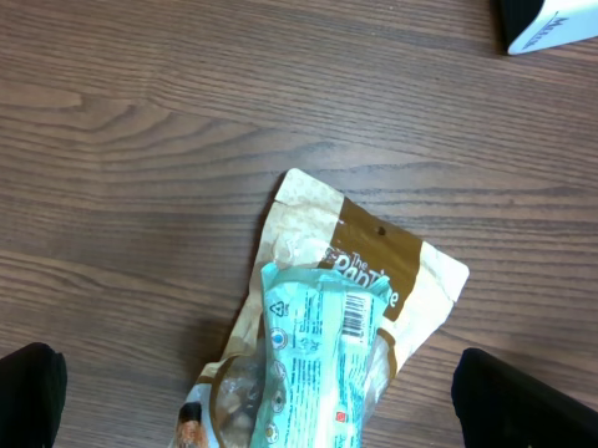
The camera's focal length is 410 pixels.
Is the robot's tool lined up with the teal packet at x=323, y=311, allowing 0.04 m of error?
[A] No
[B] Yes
A
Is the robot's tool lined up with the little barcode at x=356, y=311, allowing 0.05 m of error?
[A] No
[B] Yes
A
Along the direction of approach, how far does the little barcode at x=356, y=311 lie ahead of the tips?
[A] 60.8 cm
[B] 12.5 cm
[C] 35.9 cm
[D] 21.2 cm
B
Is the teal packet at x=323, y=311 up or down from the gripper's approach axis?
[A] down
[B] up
A
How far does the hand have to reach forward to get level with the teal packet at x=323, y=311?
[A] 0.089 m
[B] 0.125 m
B
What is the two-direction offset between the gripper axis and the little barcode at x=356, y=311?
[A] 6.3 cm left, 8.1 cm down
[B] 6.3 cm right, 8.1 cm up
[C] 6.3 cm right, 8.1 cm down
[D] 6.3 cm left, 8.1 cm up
C
